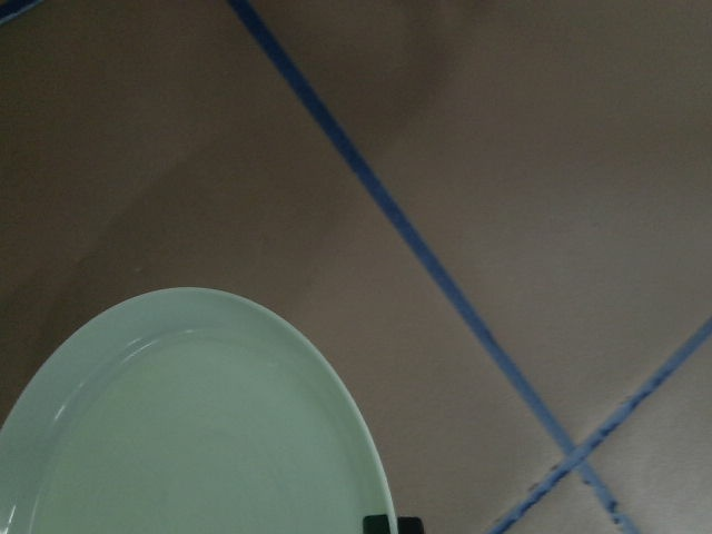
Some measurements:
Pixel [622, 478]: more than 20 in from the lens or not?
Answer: No.
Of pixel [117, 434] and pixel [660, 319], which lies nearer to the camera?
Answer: Going with pixel [117, 434].
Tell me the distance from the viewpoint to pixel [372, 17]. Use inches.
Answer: It's 11.6 in away.
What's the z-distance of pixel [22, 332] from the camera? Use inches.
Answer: Depth: 10.9 in.
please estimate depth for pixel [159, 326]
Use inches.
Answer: 8.7 in, roughly.
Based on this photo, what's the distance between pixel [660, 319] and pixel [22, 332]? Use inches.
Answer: About 14.3 in.
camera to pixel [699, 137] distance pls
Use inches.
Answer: Estimated at 12.3 in.
